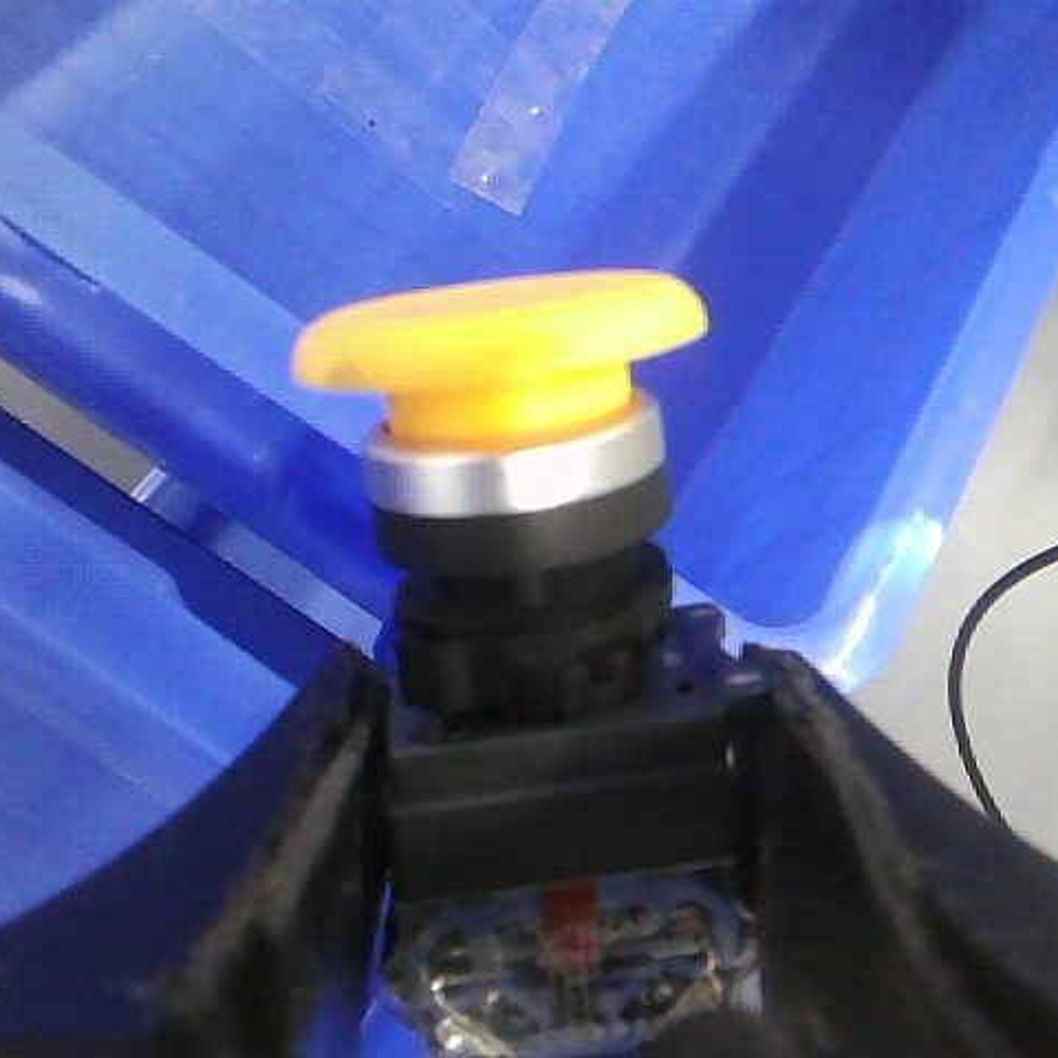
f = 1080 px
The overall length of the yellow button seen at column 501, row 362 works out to 36 millimeters.
